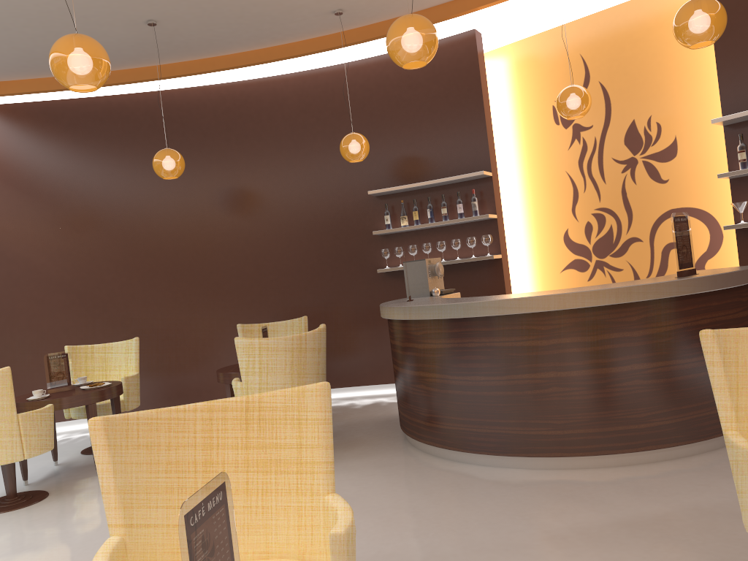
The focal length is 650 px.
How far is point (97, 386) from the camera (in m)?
5.504
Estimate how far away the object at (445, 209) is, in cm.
695.3
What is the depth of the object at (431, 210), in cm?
702.3
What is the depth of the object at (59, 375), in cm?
549.6
